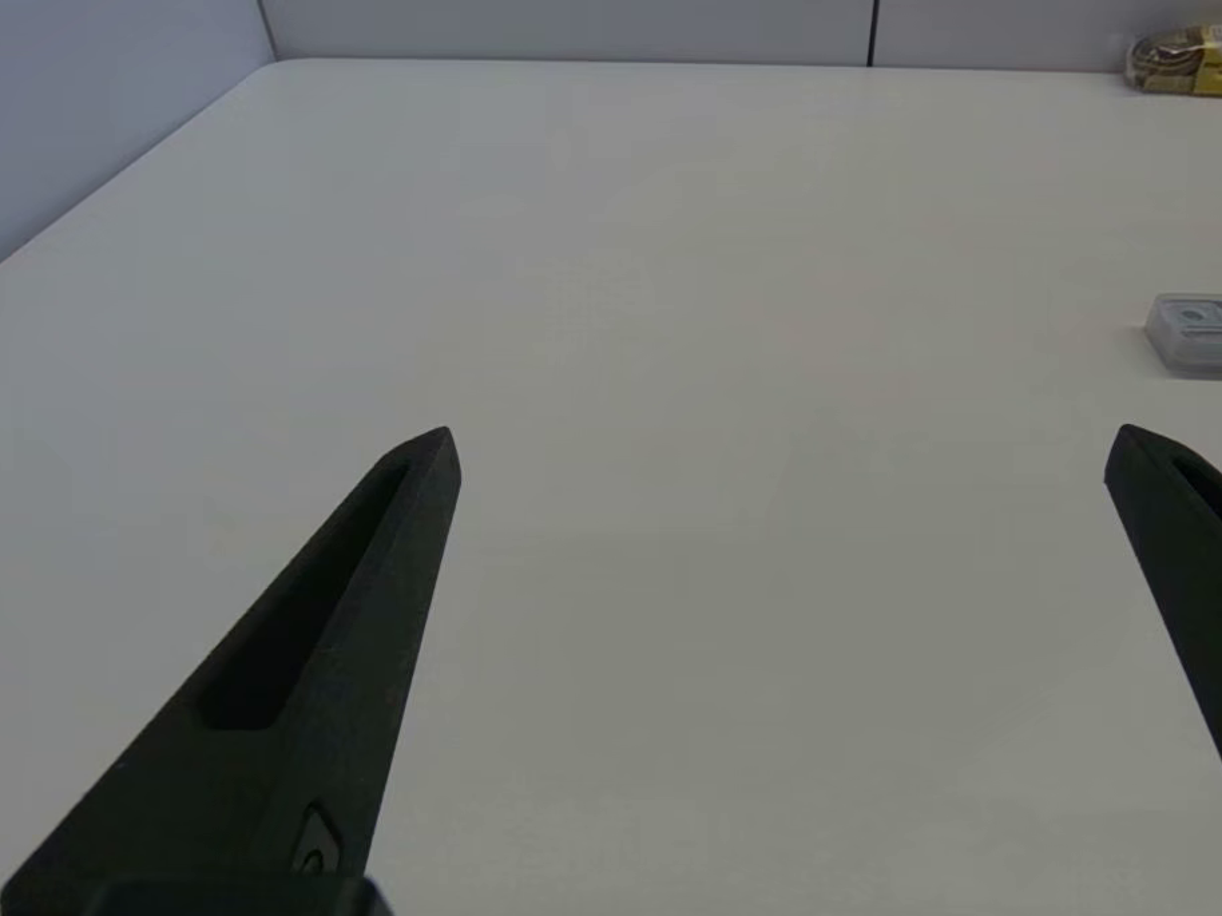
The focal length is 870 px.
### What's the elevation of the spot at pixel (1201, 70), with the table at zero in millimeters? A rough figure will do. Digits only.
17

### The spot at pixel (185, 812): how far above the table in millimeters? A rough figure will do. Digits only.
116

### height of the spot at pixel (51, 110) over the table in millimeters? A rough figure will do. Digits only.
36

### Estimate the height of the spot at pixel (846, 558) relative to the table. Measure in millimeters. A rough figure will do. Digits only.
0

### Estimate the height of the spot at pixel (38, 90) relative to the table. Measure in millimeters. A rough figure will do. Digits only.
45

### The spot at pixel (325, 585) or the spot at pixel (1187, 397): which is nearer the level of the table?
spot at pixel (1187, 397)

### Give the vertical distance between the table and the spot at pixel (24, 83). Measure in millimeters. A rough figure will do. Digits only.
50

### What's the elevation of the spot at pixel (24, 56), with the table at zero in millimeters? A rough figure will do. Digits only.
59

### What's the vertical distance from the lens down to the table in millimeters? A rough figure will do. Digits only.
178

